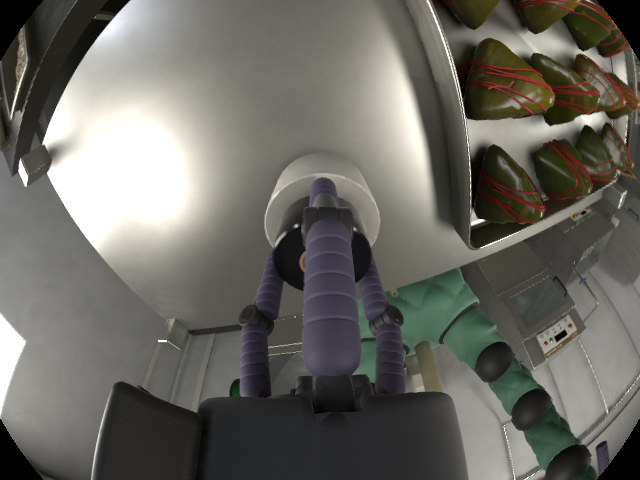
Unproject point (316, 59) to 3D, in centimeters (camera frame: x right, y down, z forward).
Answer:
(-0.2, -12.8, 12.0)

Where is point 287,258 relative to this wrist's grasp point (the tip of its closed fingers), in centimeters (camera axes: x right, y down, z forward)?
(-1.9, 0.5, -1.2)

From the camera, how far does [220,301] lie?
0.927ft

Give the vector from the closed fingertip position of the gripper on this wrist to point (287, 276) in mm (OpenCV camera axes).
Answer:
(-20, 16, -4)

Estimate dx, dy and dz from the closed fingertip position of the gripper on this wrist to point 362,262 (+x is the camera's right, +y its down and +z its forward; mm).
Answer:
(23, 7, -10)

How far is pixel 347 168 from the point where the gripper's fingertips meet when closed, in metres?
0.059

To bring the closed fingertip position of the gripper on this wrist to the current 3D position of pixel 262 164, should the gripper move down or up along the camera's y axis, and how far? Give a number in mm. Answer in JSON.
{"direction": "up", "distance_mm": 67}

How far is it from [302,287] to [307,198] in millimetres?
54

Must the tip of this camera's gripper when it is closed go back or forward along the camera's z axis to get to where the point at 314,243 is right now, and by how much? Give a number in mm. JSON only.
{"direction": "back", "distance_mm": 70}

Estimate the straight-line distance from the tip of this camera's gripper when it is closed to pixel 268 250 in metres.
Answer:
0.110

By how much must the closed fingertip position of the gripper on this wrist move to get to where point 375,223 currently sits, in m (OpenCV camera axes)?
(0.037, -0.017, 0.016)

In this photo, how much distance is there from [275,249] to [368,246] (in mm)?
49

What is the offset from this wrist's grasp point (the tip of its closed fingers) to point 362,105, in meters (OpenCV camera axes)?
(0.031, -0.106, 0.011)

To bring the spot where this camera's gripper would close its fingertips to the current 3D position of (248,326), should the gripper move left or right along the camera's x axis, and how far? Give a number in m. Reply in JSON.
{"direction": "left", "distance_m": 0.037}

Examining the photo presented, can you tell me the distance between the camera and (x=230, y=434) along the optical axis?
0.028 m

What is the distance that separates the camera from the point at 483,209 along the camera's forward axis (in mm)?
171

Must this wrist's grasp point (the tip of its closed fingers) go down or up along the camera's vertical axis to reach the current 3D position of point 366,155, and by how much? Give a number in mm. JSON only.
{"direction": "up", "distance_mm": 73}

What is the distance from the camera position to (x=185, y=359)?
97.26 inches

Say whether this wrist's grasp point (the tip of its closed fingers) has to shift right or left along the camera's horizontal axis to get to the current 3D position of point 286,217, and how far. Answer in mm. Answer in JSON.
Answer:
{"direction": "left", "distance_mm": 20}
